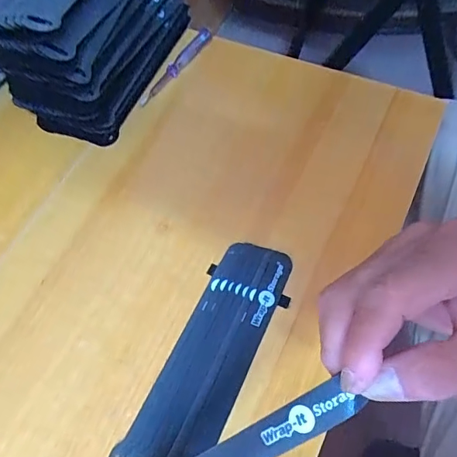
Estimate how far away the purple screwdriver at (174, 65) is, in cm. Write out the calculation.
Opposite edges: (210, 30), (139, 105)
Real span across the line of sight ≈ 10.7 cm
Apparent span = √((210 − 139)² + (105 − 30)²) = 103 px
Focal length ≈ 450 px
Depth = focal length × real span / apparent span = 450 × 10.7 / 103 = 46.7 cm
